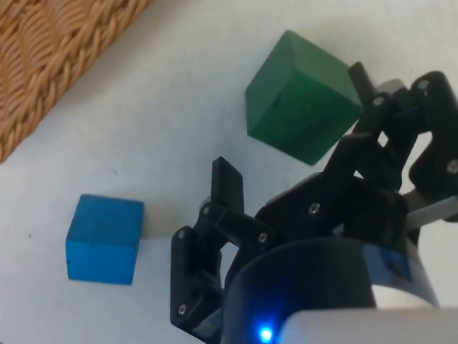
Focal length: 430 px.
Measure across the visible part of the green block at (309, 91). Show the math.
Real size ≈ 6.6 cm
Endpoints: (273, 146), (333, 56)
Apparent size = √((333 − 273)² + (146 − 56)²) = 108 px
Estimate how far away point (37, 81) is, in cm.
21.5
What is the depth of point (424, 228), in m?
0.382
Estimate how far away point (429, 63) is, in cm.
27.6
